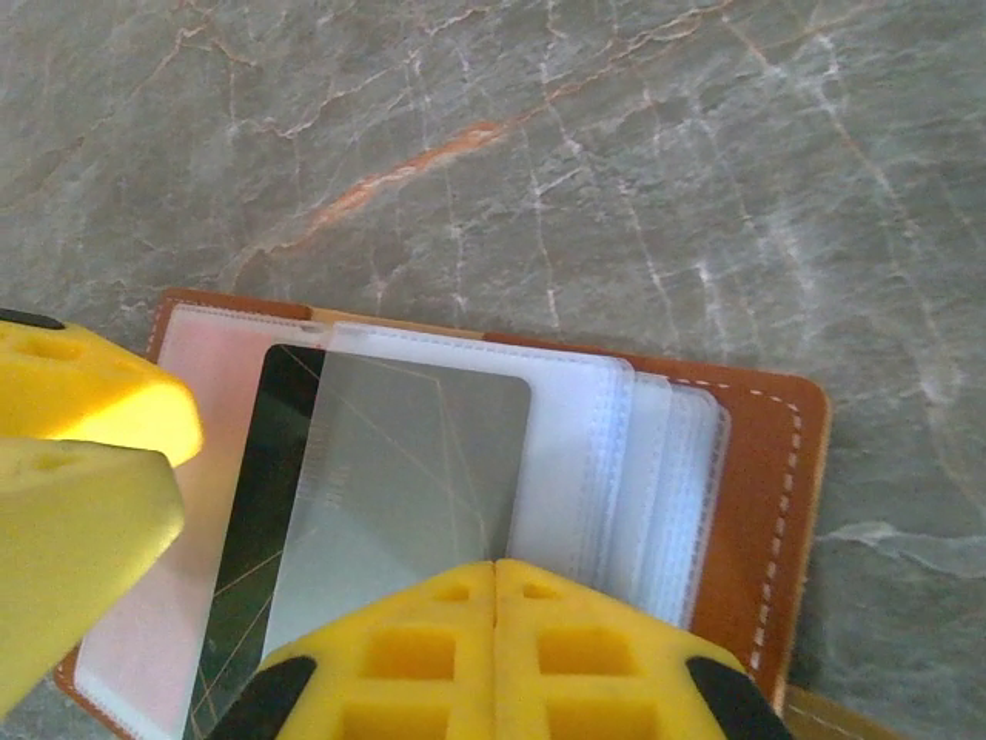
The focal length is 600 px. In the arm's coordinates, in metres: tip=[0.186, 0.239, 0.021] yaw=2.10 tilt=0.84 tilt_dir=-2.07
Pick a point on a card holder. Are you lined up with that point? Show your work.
Card holder: pixel (755, 509)
Spot straight below the gripper: (530, 584)
Offset right in the image ~ 0.038 m
Offset up in the image ~ 0.013 m
Image right, in the arm's axes = (cos(yaw), sin(yaw)) = (cos(2.10), sin(2.10)) = (-0.505, 0.863)
Image up, in the arm's axes = (-sin(yaw), cos(yaw)) = (-0.863, -0.505)
Move = offset right * image right + offset up * image up = 0.038 * (-0.505, 0.863) + 0.013 * (-0.863, -0.505) = (-0.030, 0.026) m
Goal = tip + move = (0.186, 0.239) + (-0.030, 0.026) = (0.156, 0.265) m
Length of the move = sqrt((-0.030)**2 + 0.026**2) = 0.040 m
Lined up (within 0.02 m)? 0.040 >= 0.02, so no
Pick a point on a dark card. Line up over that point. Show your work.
Dark card: pixel (401, 494)
Spot straight below the gripper: (530, 584)
Offset right in the image ~ -0.018 m
Offset up in the image ~ 0.015 m
Image right, in the arm's axes = (cos(yaw), sin(yaw)) = (cos(2.10), sin(2.10)) = (-0.505, 0.863)
Image up, in the arm's axes = (-sin(yaw), cos(yaw)) = (-0.863, -0.505)
Move = offset right * image right + offset up * image up = -0.018 * (-0.505, 0.863) + 0.015 * (-0.863, -0.505) = (-0.004, -0.023) m
Goal = tip + move = (0.186, 0.239) + (-0.004, -0.023) = (0.182, 0.216) m
Length of the move = sqrt((-0.004)**2 + (-0.023)**2) = 0.023 m
Lined up to begin with (within 0.02 m)? 0.023 >= 0.02, so no
